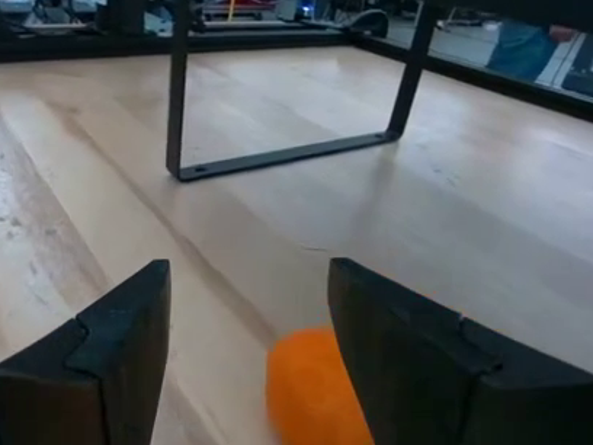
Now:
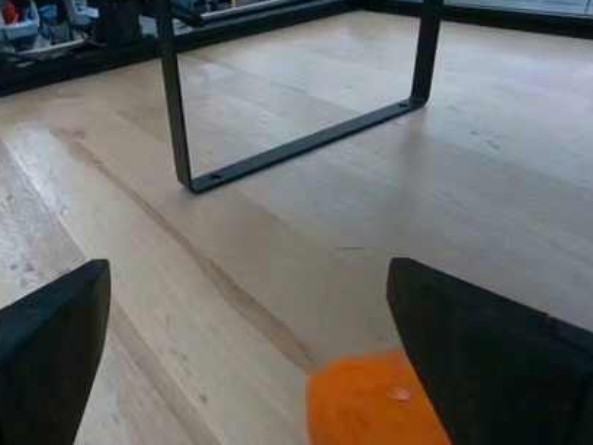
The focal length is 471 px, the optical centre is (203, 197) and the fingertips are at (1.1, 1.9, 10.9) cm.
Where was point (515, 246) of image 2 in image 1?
[458, 268]
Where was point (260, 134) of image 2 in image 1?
[247, 139]
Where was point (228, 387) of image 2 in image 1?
[195, 347]
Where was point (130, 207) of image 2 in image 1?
[117, 183]
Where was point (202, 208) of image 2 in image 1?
[186, 195]
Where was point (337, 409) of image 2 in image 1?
[296, 366]
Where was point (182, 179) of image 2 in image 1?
[170, 167]
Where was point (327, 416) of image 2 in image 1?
[287, 372]
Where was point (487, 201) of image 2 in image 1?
[440, 228]
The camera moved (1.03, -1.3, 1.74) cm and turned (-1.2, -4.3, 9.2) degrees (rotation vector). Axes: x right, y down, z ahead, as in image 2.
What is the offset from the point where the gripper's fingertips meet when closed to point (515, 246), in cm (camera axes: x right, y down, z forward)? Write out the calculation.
Same point in image 1: (458, 268)
Lens distortion: small
With the camera's turn undone = (458, 268) rotated by (1.2, 4.3, -9.2) degrees = (513, 215)
Shift in y = 215 - 246 = -31 px
Pixels from centre = 215 - 197 = 18 px
Depth = (focal length · move down - pixels from centre · move ahead) / shift = (471 · (-1.3) - 18 · 1.74) / (-31) = (-612.3 - 31.32) / (-31) = -643.62 / (-31) = 20.8 cm
Right of the camera ≈ 14.0 cm
Down from the camera ≈ 2.2 cm
From the fingertips = (right, down, depth) - fingertips = (14.0, 2.2, 20.8) - (1.1, 1.9, 10.9) = (12.9, 0.3, 9.9) cm
If I closed now, would that point be between the fingertips? no
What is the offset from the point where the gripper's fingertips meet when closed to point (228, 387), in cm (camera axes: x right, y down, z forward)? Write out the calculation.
Same point in image 1: (195, 347)
Lens distortion: small
With the camera's turn undone = (195, 347) rotated by (1.2, 4.3, -9.2) degrees = (253, 333)
Shift in y = 333 - 387 = -54 px
Pixels from centre = 333 - 197 = 136 px
Depth = (focal length · move down - pixels from centre · move ahead) / shift = (471 · (-1.3) - 136 · 1.74) / (-54) = (-612.3 - 236.64) / (-54) = -848.94 / (-54) = 15.7 cm
Right of the camera = (x - centre x) · depth / focal length = (228 - 203) · 15.7 / 471 = 0.8 cm
Down from the camera = (y - centre y) · depth / focal length = (387 - 197) · 15.7 / 471 = 6.3 cm
From the fingertips = (right, down, depth) - fingertips = (0.8, 6.3, 15.7) - (1.1, 1.9, 10.9) = (-0.3, 4.4, 4.8) cm
If I closed now, would that point be between the fingertips? no
